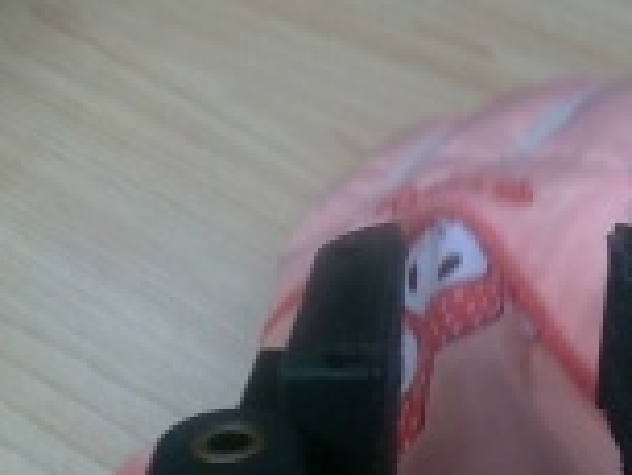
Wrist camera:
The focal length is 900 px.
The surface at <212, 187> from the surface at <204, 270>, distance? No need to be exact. about 1 inch
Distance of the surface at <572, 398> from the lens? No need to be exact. about 5 inches
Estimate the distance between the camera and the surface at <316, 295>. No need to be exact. about 3 inches
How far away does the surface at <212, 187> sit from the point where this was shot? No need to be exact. about 10 inches
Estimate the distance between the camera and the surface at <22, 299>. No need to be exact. about 9 inches
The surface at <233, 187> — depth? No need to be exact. about 10 inches
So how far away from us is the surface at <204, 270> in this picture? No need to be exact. about 10 inches
